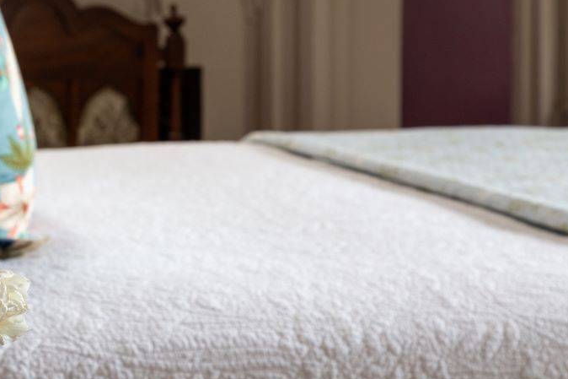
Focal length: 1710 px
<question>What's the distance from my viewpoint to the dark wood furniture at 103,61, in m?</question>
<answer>3.633 meters</answer>
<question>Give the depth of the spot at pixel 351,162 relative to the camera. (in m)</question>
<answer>2.586 meters</answer>
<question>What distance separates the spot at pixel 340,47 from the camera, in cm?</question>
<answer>385.5 centimeters</answer>
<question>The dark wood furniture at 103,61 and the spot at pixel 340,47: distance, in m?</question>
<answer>0.585 meters</answer>
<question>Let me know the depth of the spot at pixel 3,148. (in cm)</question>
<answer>214.1 centimeters</answer>
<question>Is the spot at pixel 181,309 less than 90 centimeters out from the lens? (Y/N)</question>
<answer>N</answer>
